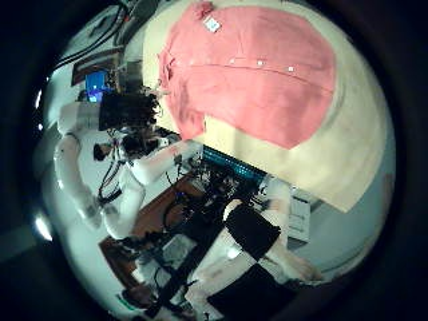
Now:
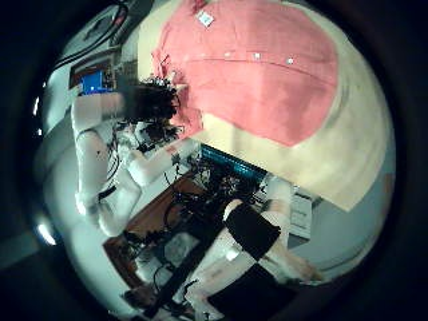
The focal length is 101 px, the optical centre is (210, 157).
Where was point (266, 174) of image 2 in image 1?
[266, 175]
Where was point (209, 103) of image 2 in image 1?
[212, 107]
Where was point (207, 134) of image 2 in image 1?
[209, 136]
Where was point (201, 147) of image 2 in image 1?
[202, 149]
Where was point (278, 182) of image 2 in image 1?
[278, 183]
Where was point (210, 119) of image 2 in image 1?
[212, 122]
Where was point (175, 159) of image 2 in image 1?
[178, 160]
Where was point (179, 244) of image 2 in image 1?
[179, 244]
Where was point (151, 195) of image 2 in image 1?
[151, 195]
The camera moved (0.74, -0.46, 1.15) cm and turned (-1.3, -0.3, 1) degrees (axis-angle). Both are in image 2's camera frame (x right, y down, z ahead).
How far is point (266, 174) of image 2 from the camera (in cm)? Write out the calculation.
In image 1: (266, 175)
Lens distortion: too large to triangulate
Estimated depth ≈ 35.1 cm
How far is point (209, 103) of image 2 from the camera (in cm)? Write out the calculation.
In image 1: (212, 107)
Lens distortion: small
Without the rotation = (212, 107) rotated by (1.3, 0.3, -1) degrees = (212, 104)
Parallax in x = 212 - 209 = 3 px, too small to triangulate
Estimated depth ≈ 28.8 cm
